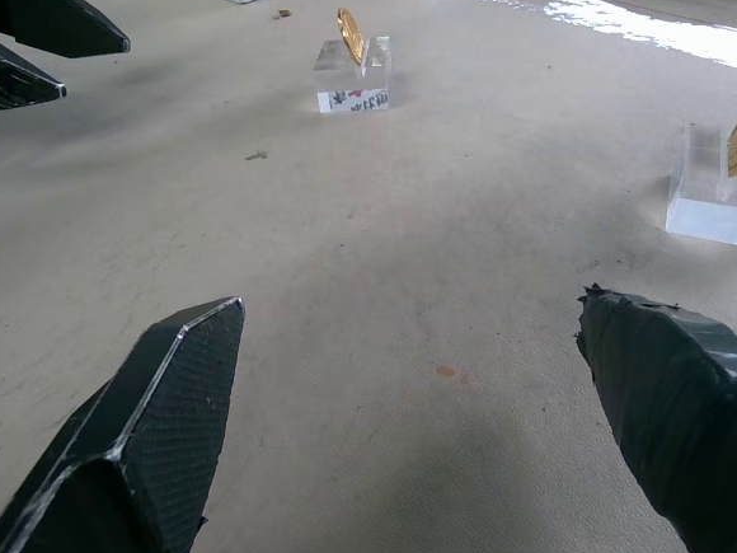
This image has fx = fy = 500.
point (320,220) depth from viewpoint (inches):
7.0
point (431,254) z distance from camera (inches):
6.3
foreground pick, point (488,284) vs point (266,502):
point (266,502)
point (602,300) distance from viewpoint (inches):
3.7
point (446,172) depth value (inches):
7.5
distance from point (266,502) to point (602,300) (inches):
3.2
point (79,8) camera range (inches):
8.4
